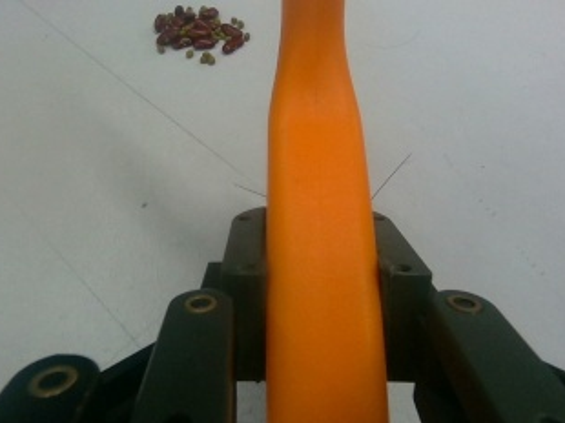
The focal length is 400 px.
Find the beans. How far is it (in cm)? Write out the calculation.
Pixel: (199, 30)
Edge pixels: (153, 21), (242, 44)
Size in the image = √((242 − 153)² + (44 − 21)²) = 92 px
True size ≈ 6.5 cm
Depth = focal length × true size ÷ size in the image = 400 × 6.5 ÷ 92 = 28.3 cm
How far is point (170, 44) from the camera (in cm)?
26.4
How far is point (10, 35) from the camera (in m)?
0.265
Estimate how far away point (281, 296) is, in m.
0.080
